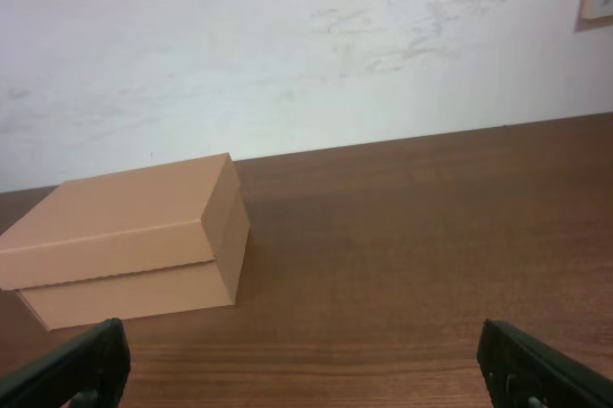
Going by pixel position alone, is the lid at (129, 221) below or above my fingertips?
above
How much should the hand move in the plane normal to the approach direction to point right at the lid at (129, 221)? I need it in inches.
left by 5.9 inches, down by 2.8 inches
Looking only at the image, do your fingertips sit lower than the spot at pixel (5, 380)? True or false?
false
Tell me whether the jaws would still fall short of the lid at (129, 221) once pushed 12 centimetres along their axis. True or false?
true
